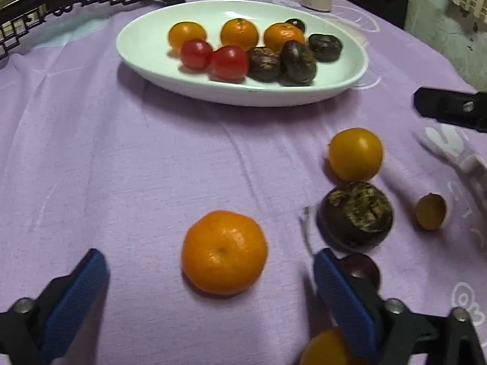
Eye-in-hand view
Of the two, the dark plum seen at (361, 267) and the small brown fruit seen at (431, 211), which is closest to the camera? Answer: dark plum
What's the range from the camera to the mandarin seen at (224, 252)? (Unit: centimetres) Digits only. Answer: 10.4
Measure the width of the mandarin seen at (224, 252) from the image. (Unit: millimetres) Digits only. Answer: 36
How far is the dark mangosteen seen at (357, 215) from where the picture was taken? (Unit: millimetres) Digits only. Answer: 118
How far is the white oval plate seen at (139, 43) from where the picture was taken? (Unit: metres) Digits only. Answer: 0.248
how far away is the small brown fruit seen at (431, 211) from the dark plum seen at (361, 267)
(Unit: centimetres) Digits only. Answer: 7.5
